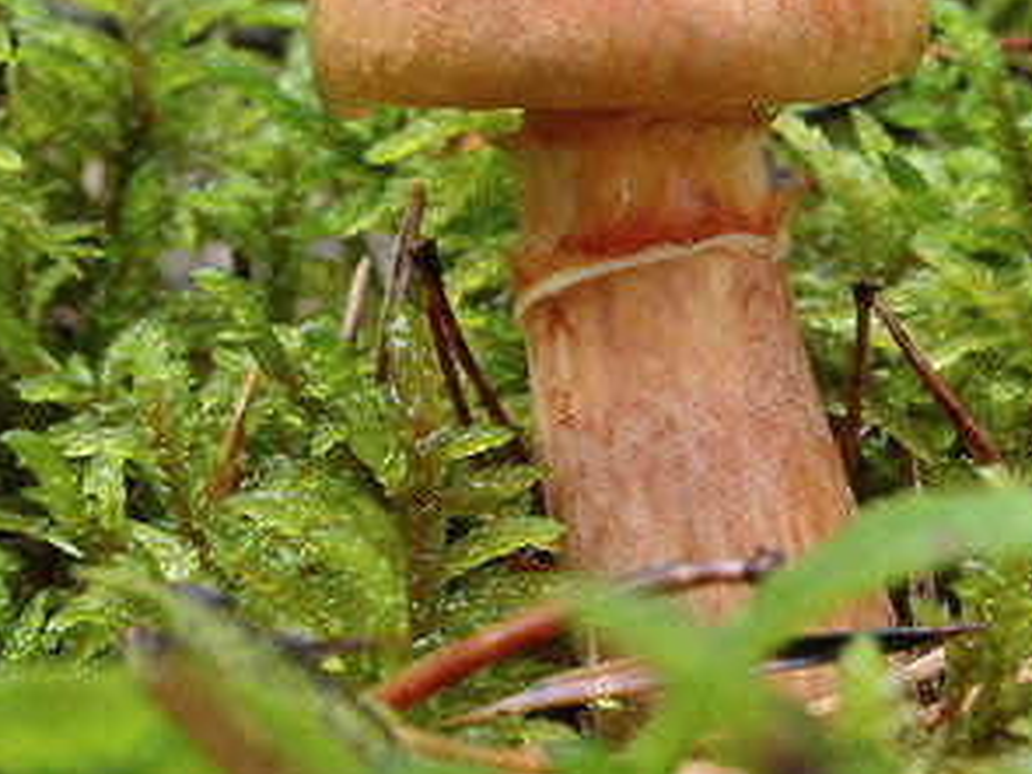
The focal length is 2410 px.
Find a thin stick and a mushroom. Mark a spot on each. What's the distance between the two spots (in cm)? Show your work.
Thin stick: pixel (547, 628), depth ≈ 19.4 cm
Mushroom: pixel (638, 117), depth ≈ 23.6 cm
Gap in the image plane ≈ 4.3 cm
Depth gap = 23.6 - 19.4 = 4.2 cm
Total distance = √(gap in the image plane² + depth gap²) = √(4.3² + 4.2²) = 6.0 cm
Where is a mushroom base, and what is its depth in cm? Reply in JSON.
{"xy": [669, 351], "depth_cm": 24.0}
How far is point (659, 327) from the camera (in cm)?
24.0
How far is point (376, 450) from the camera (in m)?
0.233
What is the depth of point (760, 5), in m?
0.214
